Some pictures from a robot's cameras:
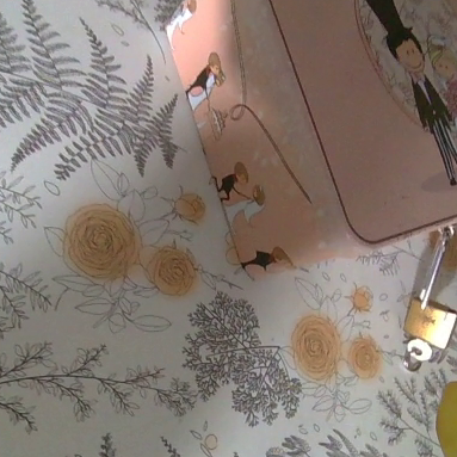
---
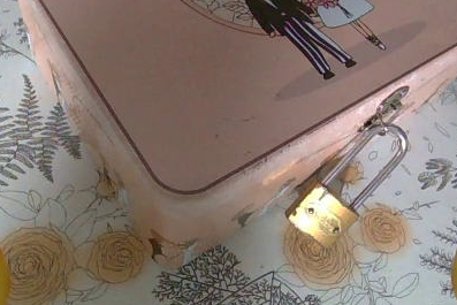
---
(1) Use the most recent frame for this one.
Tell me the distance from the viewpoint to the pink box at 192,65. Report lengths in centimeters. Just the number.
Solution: 19.5
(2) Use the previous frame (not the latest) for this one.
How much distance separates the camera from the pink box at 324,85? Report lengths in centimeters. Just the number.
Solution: 21.9
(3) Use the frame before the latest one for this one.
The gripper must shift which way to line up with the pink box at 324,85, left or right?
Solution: right
